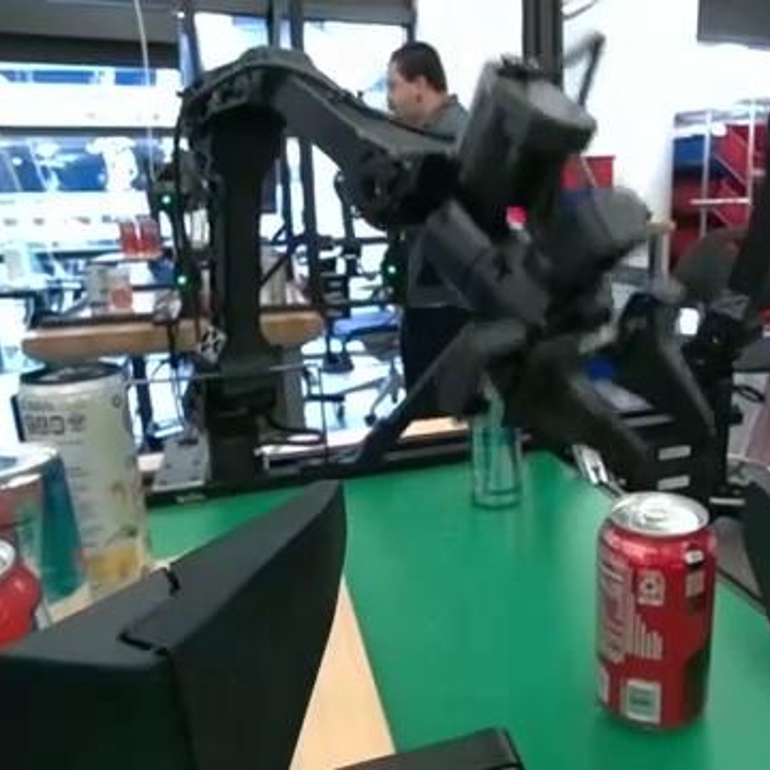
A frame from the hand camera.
Is the gripper's fingertip position short of the red can at 657,544 after moving 40 centimetres forward? Return a boolean.
false
Assuming the fingertips can cover 23 centimetres in a straight line, is the tall white can at 73,396 too far for them to reach? Return a boolean.
true
With the tall white can at 73,396 as the goal, is the required motion of the red can at 657,544 to the left or to the right in the image?
left
